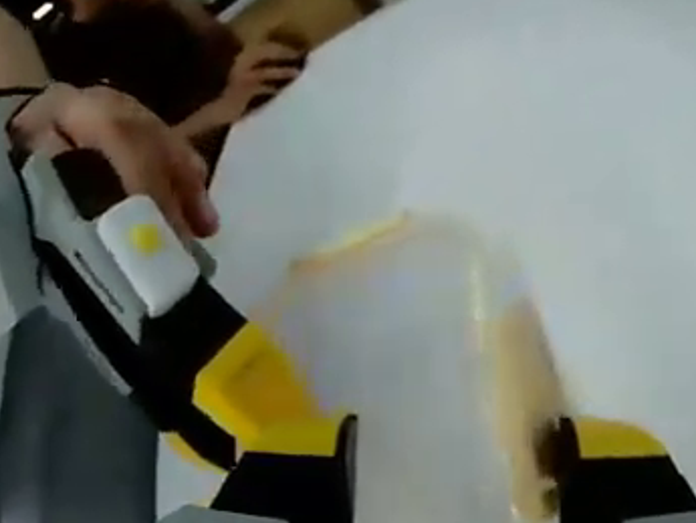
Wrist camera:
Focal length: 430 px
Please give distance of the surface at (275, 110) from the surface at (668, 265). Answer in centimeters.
47.4 centimetres
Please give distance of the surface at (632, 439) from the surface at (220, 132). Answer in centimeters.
62.4 centimetres
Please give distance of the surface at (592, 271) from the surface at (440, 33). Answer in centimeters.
31.3 centimetres
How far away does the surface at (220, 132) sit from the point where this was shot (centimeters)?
59.8 centimetres
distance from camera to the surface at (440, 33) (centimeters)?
38.1 centimetres
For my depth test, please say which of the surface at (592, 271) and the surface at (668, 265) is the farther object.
the surface at (592, 271)
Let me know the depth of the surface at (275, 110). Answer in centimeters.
51.4 centimetres
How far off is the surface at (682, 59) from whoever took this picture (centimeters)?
19.2 centimetres
